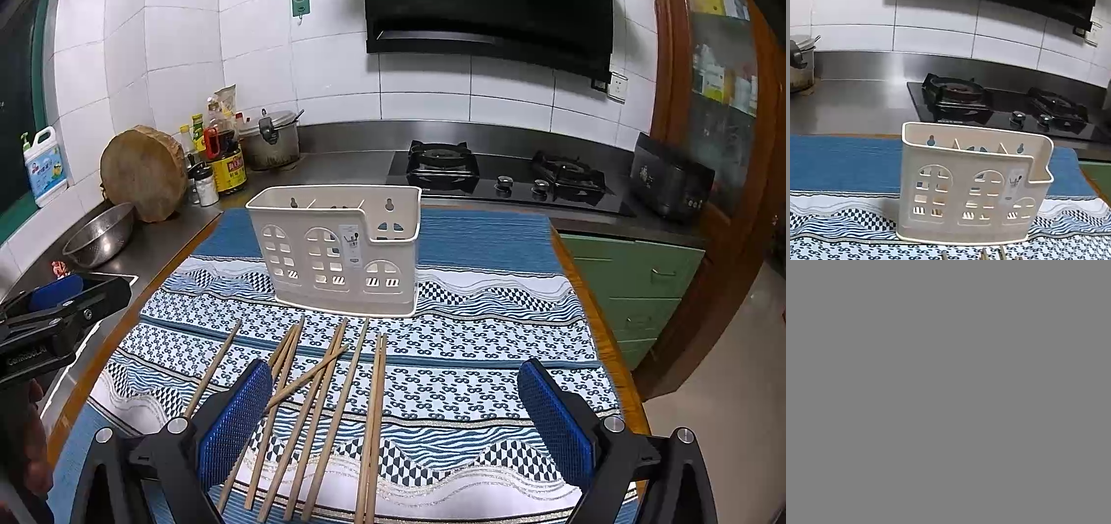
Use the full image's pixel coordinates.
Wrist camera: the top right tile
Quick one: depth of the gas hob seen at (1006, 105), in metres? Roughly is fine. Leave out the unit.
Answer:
1.04
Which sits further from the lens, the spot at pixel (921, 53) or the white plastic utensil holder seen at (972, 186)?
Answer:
spot at pixel (921, 53)
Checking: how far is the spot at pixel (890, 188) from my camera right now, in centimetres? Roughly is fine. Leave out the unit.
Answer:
44
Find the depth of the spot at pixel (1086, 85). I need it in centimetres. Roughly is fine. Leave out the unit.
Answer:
132
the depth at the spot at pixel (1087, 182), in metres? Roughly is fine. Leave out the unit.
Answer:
0.57
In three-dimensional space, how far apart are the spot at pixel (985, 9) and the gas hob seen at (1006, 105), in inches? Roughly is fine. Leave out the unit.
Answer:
16
